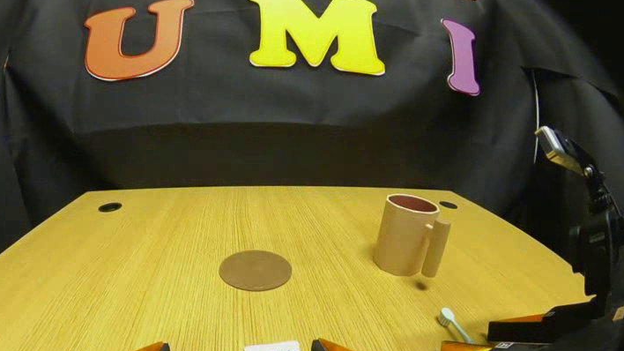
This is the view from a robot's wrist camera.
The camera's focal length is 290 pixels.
the point at (382, 74) z distance from camera: 675 millimetres.
the point at (149, 85) ↔ the point at (70, 60) distance: 240 millimetres.
real distance the point at (90, 112) to the point at (352, 314): 699 millimetres.
depth order the point at (149, 85) vs the point at (325, 227) - farther: The point at (149, 85).
the point at (382, 74) / the point at (92, 168) distance: 766 millimetres.
